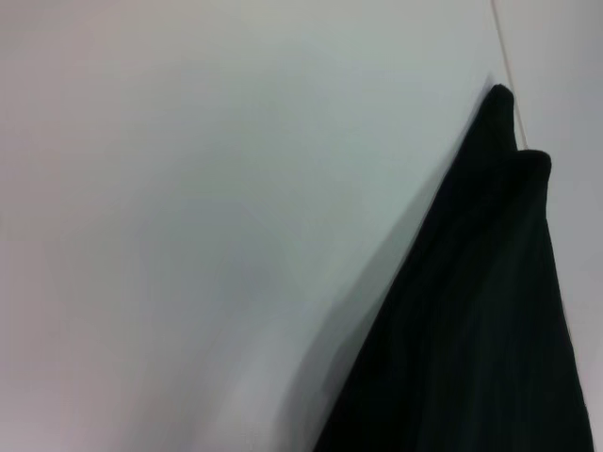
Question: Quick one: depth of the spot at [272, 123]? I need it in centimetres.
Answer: 16.7 centimetres.

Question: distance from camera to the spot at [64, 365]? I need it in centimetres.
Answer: 11.7 centimetres.

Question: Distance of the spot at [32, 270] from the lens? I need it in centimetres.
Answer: 11.2 centimetres.

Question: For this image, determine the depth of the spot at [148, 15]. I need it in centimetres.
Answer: 13.2 centimetres.

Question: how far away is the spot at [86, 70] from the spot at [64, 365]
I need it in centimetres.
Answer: 6.1 centimetres.

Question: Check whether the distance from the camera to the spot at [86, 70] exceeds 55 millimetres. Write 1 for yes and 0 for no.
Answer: 1

